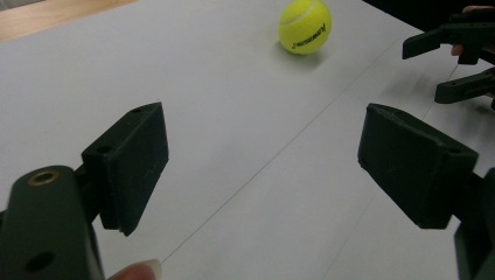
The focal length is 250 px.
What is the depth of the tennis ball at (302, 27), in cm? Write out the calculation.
True size ≈ 6.1 cm
Edges: (279, 27), (330, 27)
Apparent size = 330 − 279 = 51 px
Distance = focal length × true size / apparent size = 250 × 6.1 / 51 = 29.9 cm
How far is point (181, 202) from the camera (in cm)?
20.4
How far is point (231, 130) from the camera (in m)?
0.254
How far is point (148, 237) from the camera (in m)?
0.185
